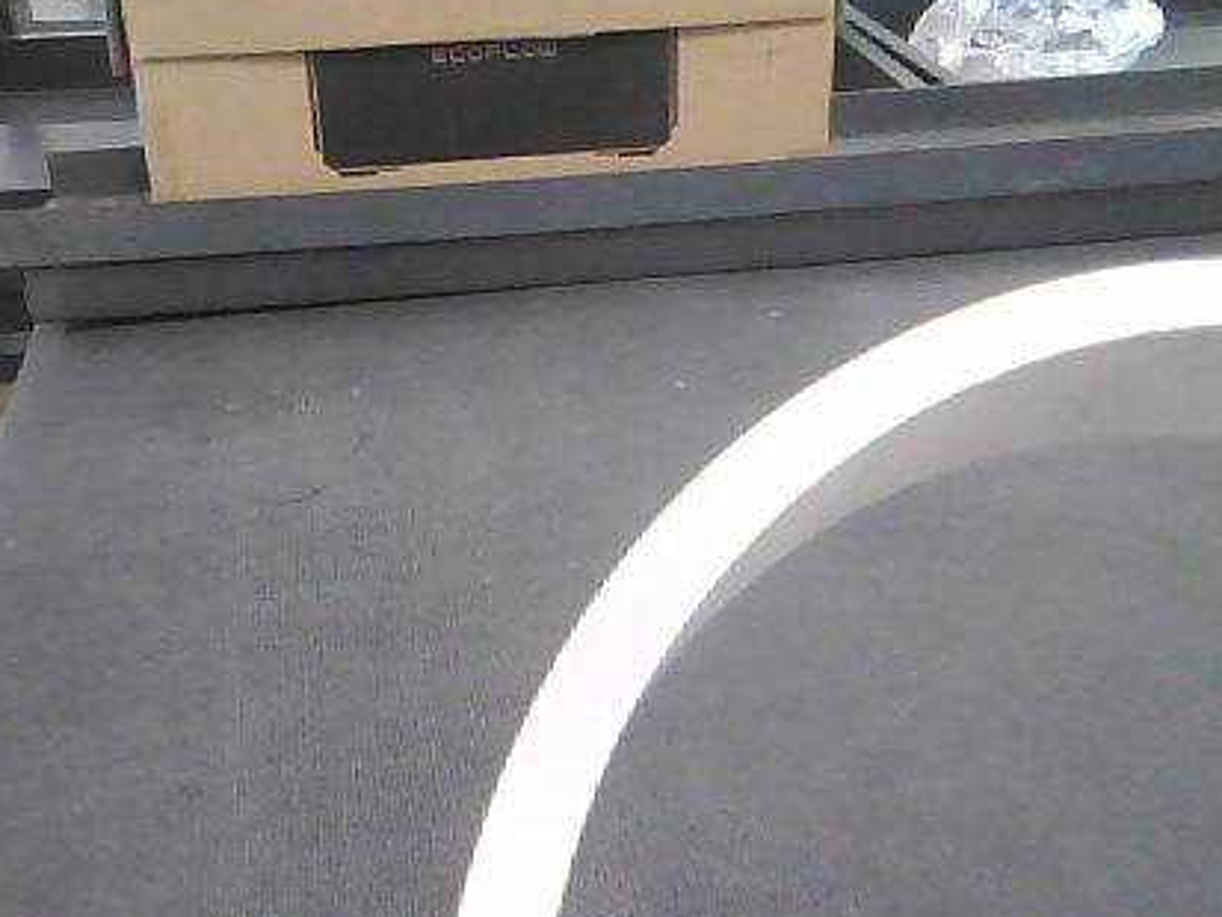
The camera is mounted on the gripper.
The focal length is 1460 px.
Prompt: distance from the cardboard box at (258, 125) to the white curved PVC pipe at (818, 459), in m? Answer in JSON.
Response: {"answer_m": 0.892}

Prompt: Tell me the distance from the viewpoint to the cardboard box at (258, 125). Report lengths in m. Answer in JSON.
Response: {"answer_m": 0.946}

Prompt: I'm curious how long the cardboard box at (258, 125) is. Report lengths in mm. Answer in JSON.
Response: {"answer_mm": 449}

